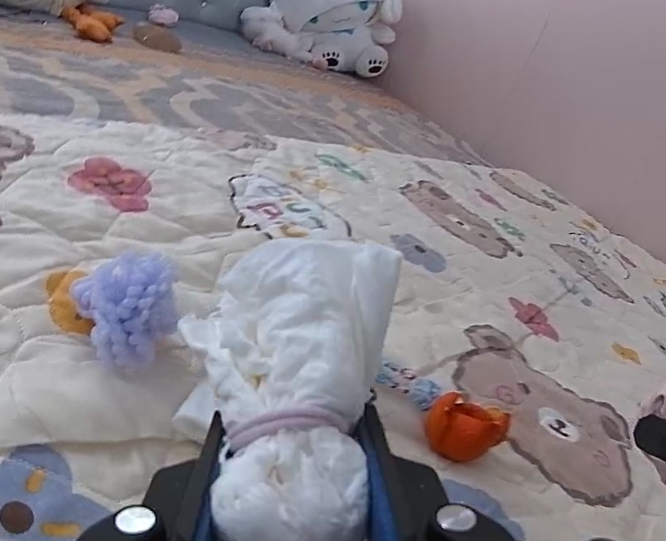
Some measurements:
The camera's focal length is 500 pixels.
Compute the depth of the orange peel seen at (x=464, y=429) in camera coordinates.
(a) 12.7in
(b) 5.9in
a

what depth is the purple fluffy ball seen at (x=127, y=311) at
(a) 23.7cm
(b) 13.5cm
a

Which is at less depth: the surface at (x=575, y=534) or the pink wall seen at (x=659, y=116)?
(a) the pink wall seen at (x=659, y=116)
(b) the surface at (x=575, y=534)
b

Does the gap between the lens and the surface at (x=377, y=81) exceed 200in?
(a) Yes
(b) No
b

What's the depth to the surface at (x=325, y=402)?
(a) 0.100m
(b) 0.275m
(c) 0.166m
a

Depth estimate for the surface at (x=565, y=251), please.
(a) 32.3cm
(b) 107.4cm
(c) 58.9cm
b

